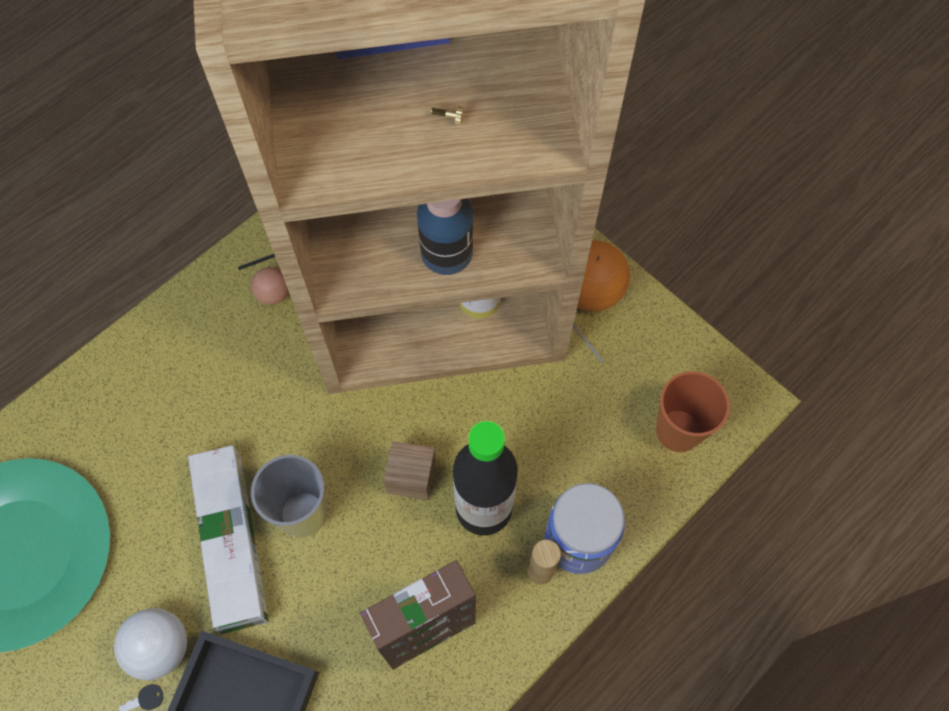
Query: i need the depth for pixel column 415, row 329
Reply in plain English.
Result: About 109 centimetres.
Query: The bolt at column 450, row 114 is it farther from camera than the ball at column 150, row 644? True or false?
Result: False
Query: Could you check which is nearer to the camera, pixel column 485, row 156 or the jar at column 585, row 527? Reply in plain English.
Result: Pixel column 485, row 156 is closest.
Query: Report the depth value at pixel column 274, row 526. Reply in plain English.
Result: About 102 centimetres.
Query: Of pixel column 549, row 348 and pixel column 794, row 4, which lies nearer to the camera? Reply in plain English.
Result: I'd say pixel column 549, row 348.
